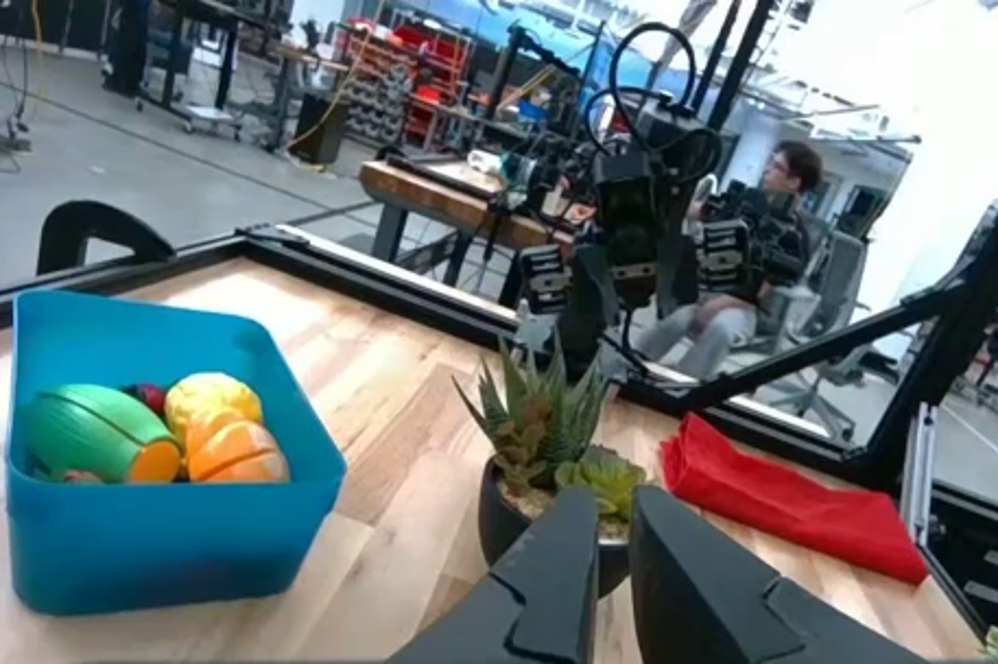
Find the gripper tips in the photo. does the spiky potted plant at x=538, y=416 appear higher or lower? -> Higher
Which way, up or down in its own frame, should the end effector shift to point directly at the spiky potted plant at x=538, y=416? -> Down
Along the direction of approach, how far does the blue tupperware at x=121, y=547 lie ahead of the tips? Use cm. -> 13.7 centimeters
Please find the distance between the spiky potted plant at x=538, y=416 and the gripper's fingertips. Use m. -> 0.278 meters
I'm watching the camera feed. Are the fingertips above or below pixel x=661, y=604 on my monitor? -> Above
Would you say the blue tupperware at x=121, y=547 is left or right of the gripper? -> Left
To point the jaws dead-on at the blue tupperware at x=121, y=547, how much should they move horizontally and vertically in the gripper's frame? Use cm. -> 17.9 centimeters left, then 9.0 centimeters down
